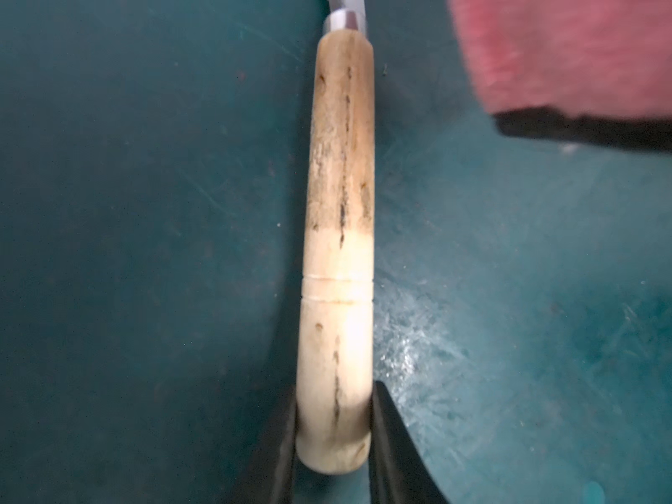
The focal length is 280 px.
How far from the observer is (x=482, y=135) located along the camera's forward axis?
11.8 centimetres

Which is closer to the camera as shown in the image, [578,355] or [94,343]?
[94,343]

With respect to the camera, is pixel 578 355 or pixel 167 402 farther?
pixel 578 355

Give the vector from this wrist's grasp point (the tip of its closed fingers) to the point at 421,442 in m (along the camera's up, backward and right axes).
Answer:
(-0.016, -0.007, 0.032)

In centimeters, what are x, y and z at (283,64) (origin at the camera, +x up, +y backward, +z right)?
(6.5, -10.3, -2.0)

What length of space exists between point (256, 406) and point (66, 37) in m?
0.13

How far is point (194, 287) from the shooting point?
0.09 metres

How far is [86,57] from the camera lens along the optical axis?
90 mm

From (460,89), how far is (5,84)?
15.8 cm

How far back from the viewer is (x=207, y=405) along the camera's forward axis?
3.56 inches

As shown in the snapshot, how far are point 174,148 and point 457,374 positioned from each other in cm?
12.7

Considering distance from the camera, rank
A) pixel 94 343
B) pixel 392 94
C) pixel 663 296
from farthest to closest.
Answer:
pixel 663 296 > pixel 392 94 > pixel 94 343

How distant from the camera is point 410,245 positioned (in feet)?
0.35

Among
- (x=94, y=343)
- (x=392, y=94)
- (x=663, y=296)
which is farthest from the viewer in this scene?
(x=663, y=296)

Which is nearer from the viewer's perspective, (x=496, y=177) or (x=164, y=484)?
(x=164, y=484)

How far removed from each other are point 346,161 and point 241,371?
2.80 inches

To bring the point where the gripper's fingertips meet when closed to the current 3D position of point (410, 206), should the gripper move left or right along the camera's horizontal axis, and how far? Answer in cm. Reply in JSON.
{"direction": "right", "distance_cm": 3.0}

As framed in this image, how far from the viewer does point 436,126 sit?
0.11 metres

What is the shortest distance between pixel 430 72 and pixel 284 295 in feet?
0.34

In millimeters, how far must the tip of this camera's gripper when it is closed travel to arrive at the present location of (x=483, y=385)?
59

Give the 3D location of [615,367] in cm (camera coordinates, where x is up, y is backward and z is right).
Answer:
(-4.6, -12.3, 12.0)

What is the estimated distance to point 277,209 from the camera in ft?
0.32

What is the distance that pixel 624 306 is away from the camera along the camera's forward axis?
0.414ft

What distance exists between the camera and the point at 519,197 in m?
0.12

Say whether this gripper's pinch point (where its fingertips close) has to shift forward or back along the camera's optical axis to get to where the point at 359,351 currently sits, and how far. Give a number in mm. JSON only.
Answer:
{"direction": "back", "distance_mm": 19}

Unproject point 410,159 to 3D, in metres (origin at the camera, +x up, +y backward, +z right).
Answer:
(0.034, -0.110, 0.029)

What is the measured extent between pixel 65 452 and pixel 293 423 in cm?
7.0
